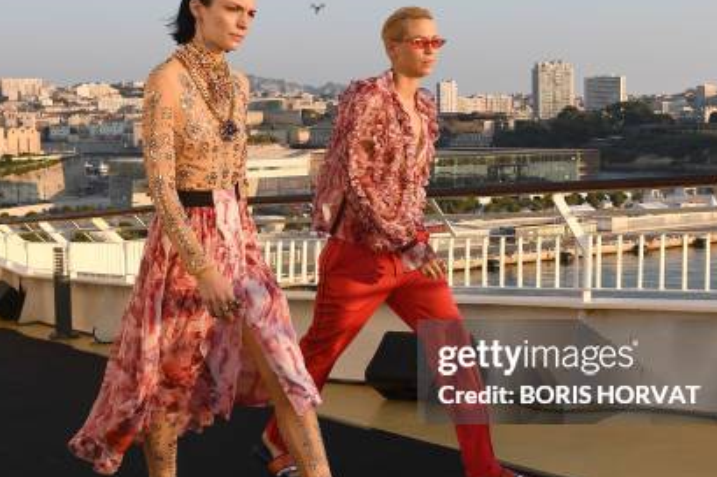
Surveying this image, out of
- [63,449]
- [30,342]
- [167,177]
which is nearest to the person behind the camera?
[167,177]

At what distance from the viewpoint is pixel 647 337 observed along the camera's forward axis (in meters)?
4.66

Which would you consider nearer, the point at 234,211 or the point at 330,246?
the point at 234,211

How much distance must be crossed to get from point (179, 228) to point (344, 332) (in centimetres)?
93

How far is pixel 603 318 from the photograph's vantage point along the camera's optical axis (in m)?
4.76

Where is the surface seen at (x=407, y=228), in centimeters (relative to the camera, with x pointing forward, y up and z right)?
(333, 3, 15)

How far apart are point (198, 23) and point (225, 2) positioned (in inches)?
3.5

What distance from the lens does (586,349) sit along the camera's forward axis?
4756mm

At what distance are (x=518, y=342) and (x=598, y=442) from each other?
82 cm

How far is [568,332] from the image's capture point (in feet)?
15.7

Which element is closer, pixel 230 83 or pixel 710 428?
pixel 230 83

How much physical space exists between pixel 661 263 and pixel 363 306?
73.4 inches

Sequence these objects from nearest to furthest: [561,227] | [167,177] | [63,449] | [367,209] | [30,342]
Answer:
1. [167,177]
2. [367,209]
3. [63,449]
4. [561,227]
5. [30,342]

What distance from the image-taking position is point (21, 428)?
4.41 m

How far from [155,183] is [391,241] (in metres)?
0.87

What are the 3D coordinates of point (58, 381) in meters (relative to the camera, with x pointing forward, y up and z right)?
(5.46, -0.71, -1.48)

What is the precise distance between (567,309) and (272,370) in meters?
2.32

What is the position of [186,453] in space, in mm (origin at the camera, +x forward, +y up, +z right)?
(3949, -765, -612)

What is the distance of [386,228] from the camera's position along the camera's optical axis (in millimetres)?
3296

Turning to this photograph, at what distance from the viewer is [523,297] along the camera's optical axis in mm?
4939

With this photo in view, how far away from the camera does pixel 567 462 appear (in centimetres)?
390

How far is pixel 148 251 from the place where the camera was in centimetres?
289

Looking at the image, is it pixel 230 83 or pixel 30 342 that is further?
pixel 30 342
